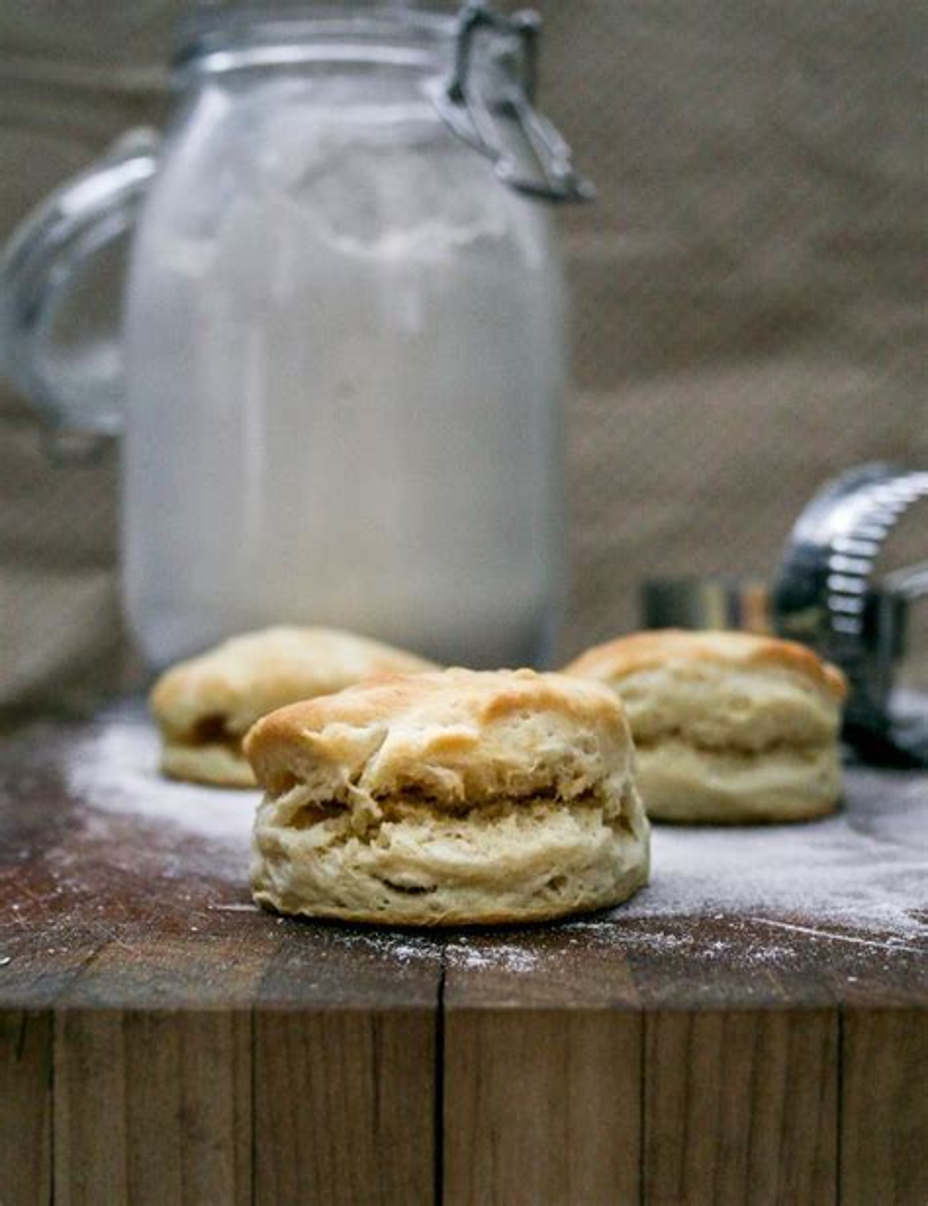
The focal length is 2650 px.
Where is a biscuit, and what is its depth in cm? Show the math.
Location: (449, 799)
Opposite edges: (261, 807), (637, 795)
Apparent span = √((637 - 261)² + (807 - 795)²) = 376 px
Physical span ≈ 6.2 cm
Depth = focal length · physical span / apparent span = 2650 · 6.2 / 376 = 43.7 cm
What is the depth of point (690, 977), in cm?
39.6
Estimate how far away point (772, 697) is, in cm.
51.6
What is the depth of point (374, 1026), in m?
0.38
